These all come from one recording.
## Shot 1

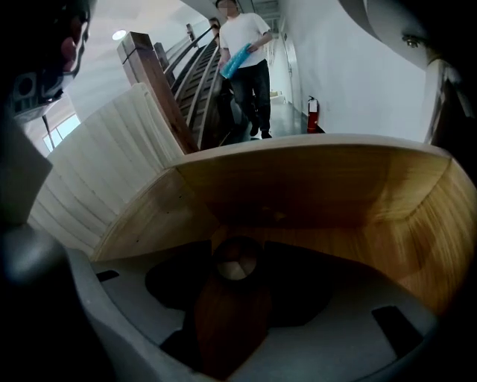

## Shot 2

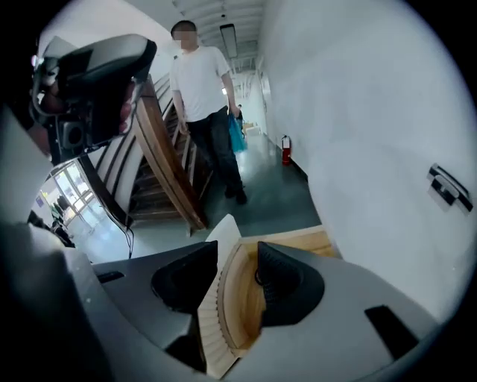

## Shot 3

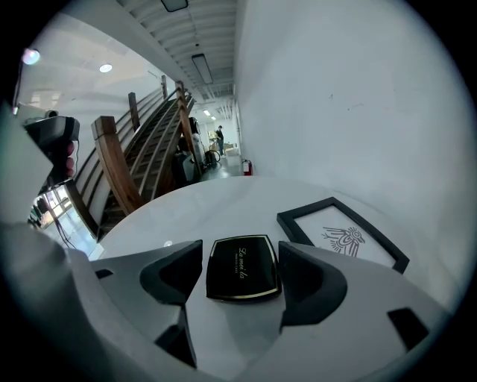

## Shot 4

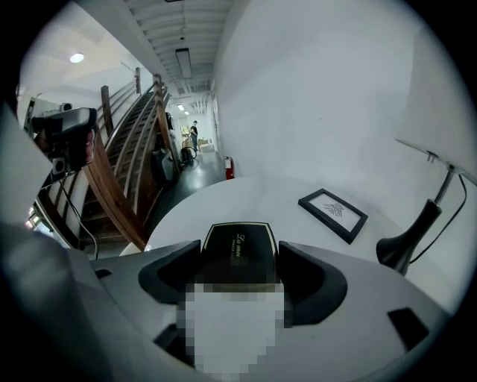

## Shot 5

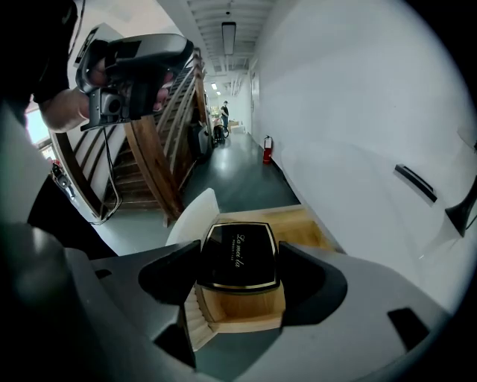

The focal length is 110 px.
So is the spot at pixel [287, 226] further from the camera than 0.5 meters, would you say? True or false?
False.
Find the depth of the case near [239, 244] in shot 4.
0.10 meters.
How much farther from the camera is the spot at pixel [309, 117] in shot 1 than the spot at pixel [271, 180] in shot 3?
0.95 meters.
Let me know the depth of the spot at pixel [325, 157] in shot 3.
0.28 meters.
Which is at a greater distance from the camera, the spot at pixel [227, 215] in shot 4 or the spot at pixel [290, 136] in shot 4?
The spot at pixel [290, 136] in shot 4.
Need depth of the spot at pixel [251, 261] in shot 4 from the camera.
0.09 meters.
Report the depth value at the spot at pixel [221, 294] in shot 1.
0.07 meters.
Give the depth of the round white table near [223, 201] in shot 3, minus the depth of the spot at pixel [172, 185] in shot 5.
-0.67 meters.
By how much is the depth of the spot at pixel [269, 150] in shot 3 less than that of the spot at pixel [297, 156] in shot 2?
0.71 meters.
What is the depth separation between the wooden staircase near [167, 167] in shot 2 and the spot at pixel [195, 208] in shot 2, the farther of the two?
0.26 meters.
